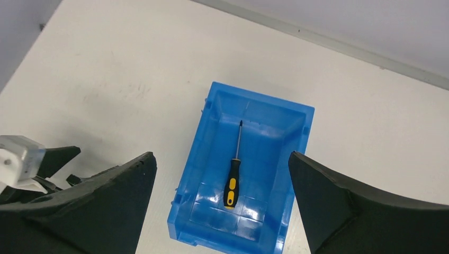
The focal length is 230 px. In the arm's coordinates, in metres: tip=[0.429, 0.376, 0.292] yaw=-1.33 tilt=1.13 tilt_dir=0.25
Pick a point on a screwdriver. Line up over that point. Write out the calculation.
Screwdriver: at (231, 188)
Spot straight below the gripper: (228, 175)
Error right in the picture ≈ 0.005 m
Error up in the picture ≈ -0.022 m
Picture right, in the arm's axes = (cos(yaw), sin(yaw)) = (cos(-1.33), sin(-1.33)) = (0.238, -0.971)
Picture up, in the arm's axes = (-sin(yaw), cos(yaw)) = (0.971, 0.238)
Move = error right · picture right + error up · picture up = 0.005 · (0.238, -0.971) + (-0.022) · (0.971, 0.238) = (-0.020, -0.010) m
Goal = tip + move = (0.429, 0.376) + (-0.020, -0.010) = (0.409, 0.366) m
Length of the move = √((-0.020)² + (-0.010)²) = 0.022 m
Lined up before the move (within 0.02 m)? 0.022 ≥ 0.02, so no
